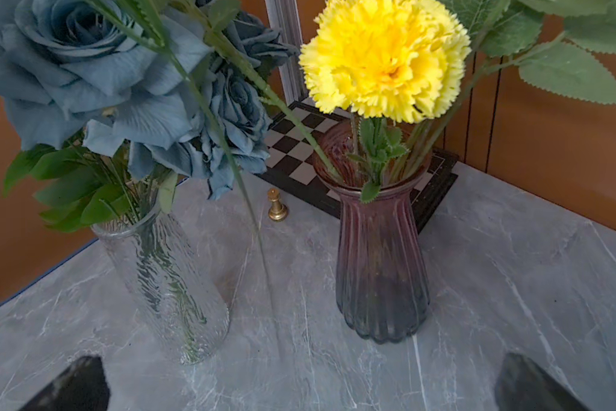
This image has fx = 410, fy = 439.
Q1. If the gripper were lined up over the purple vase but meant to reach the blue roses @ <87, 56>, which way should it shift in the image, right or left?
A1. left

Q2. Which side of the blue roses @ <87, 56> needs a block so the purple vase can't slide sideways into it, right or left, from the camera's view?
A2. right

